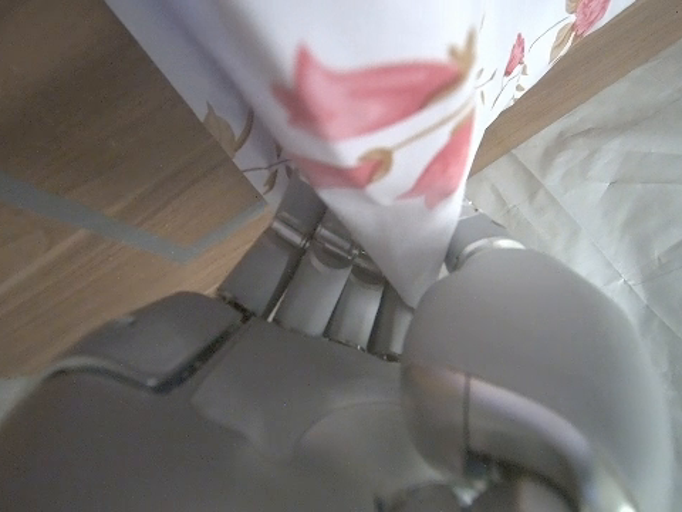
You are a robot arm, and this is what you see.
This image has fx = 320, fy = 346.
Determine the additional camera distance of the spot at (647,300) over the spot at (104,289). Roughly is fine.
4 inches.
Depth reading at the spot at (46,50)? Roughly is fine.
6 inches.
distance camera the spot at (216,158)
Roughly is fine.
10 inches.
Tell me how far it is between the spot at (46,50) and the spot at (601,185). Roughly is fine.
24 inches.
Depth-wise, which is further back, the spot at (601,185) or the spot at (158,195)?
The spot at (601,185).
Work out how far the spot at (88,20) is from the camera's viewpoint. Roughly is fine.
6 inches.
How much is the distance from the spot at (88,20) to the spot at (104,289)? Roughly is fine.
9 inches.
